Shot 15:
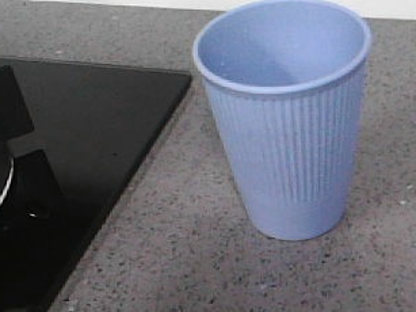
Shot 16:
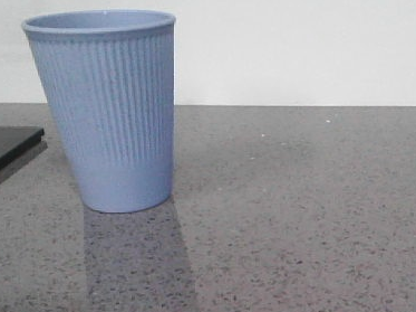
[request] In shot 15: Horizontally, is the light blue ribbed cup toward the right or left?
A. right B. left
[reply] A. right
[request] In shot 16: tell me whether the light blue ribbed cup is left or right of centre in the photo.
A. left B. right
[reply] A. left
